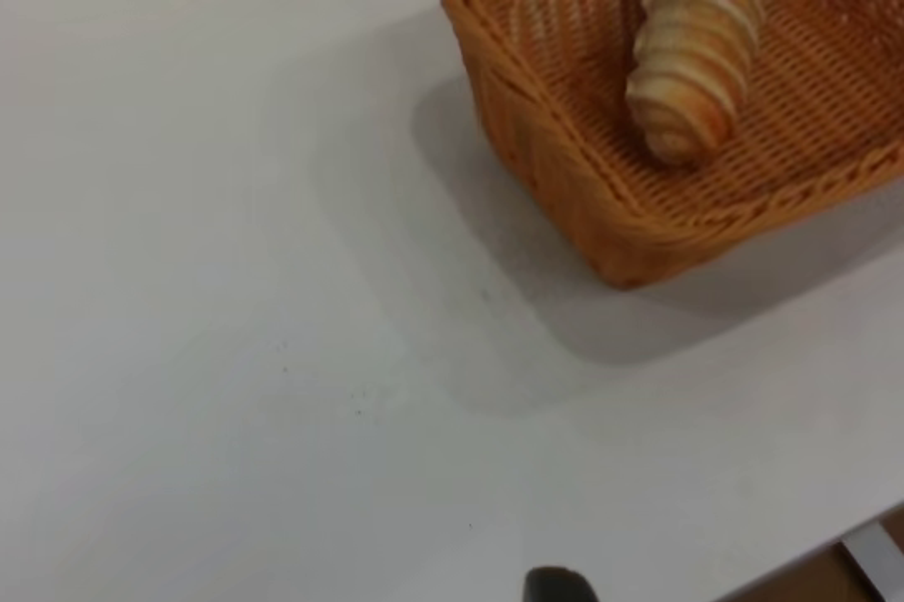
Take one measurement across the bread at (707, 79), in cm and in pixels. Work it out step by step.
Physical span ~ 5.5 cm
Edges: (637, 65), (747, 88)
Span in the image = sqrt((747 - 637)**2 + (88 - 65)**2) = 112 px
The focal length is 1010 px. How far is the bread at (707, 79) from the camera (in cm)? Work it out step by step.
Depth = focal length * physical span / span in the image = 1010 * 5.5 / 112 = 49.6 cm
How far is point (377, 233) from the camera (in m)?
0.522
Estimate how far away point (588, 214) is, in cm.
44.9
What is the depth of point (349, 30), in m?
0.587
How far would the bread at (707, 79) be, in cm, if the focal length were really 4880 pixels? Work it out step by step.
Depth = focal length * physical span / span in the image = 4880 * 5.5 / 112 = 239.6 cm
